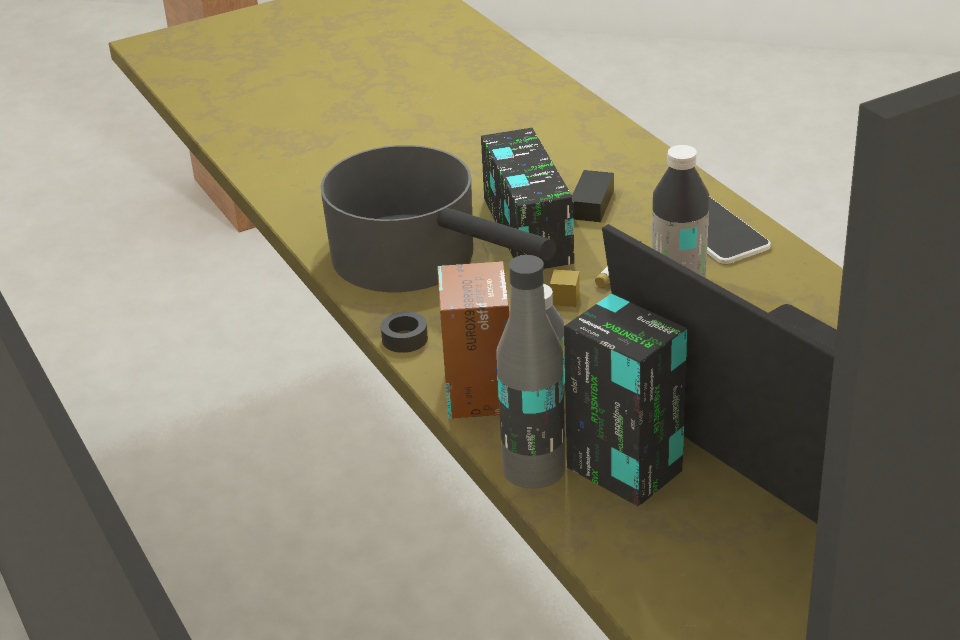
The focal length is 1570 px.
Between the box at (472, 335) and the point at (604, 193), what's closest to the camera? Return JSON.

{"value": "box at (472, 335)"}

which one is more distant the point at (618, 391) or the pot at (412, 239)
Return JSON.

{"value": "pot at (412, 239)"}

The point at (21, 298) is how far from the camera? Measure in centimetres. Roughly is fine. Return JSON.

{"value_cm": 343}

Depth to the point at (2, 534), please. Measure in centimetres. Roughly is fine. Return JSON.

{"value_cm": 234}

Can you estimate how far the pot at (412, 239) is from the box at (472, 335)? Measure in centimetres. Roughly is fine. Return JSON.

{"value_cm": 24}

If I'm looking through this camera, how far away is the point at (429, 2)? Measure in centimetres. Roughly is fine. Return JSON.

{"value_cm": 240}

